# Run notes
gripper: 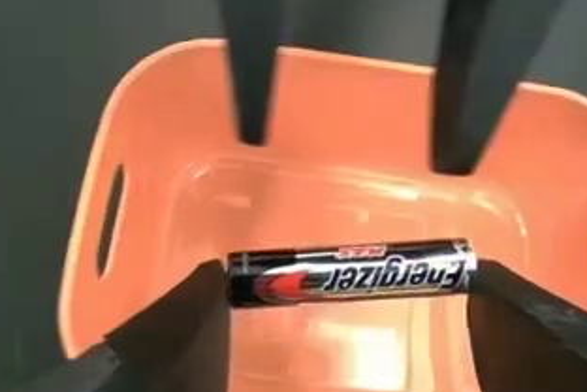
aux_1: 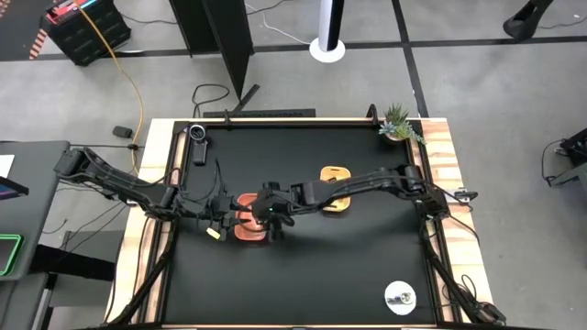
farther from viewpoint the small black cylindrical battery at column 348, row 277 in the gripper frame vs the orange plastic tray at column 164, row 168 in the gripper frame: The orange plastic tray.
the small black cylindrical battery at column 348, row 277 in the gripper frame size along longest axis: 1.7 inches.
